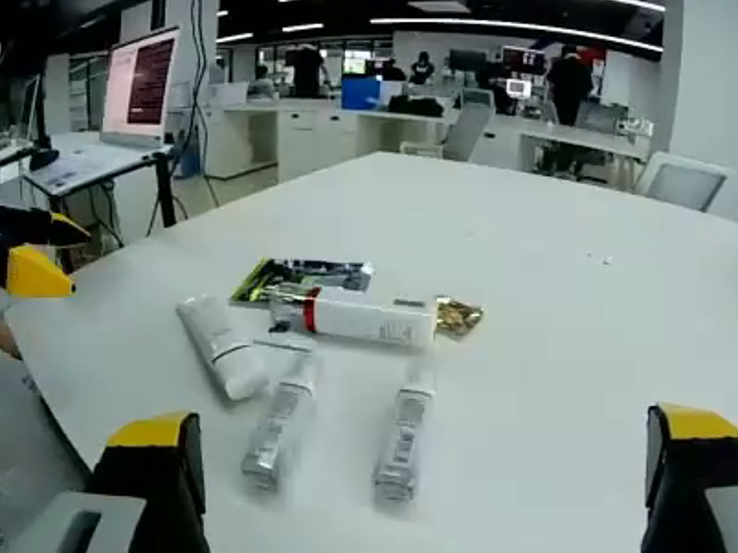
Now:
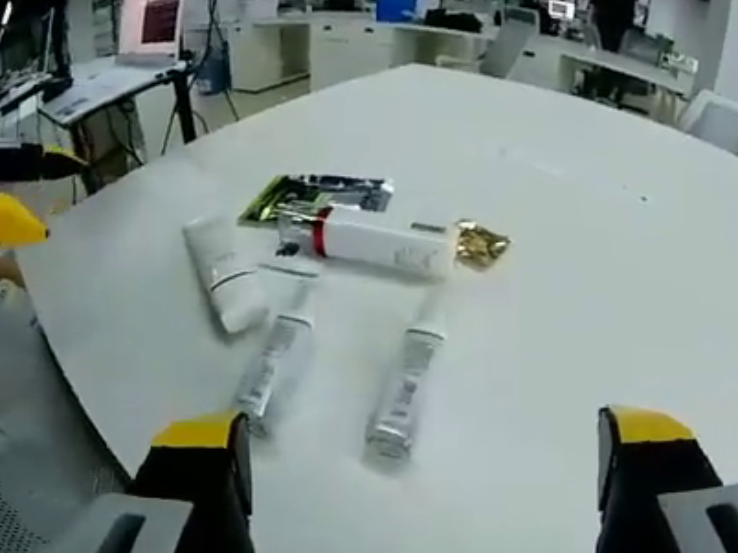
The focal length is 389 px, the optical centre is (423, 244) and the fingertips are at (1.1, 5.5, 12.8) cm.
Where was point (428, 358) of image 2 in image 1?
[421, 413]
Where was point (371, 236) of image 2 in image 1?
[358, 312]
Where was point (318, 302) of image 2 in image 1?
[313, 372]
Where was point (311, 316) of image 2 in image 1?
[310, 383]
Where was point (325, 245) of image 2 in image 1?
[316, 322]
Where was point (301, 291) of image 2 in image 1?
[297, 363]
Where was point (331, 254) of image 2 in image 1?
[320, 331]
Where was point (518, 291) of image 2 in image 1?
[495, 353]
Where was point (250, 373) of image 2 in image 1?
[257, 434]
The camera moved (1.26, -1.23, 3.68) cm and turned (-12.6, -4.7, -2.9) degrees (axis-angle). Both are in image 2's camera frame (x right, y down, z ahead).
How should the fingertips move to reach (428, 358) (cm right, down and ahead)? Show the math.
In image 1: (421, 413)
Lens distortion: too large to triangulate
Estimated depth ≈ 24.0 cm
Right of the camera ≈ 0.3 cm
Down from the camera ≈ 7.3 cm
Offset = (right, down, depth) - fingertips = (0.3, 7.3, 24.0) - (1.1, 5.5, 12.8) = (-0.8, 1.8, 11.2) cm
Between the fingers? no
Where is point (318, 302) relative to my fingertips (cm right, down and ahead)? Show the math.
In image 1: (313, 372)
Lens distortion: too large to triangulate
Estimated depth ≈ 31.3 cm
Right of the camera ≈ -8.7 cm
Down from the camera ≈ 4.8 cm
Offset = (right, down, depth) - fingertips = (-8.7, 4.8, 31.3) - (1.1, 5.5, 12.8) = (-9.8, -0.7, 18.5) cm
Between the fingers? no
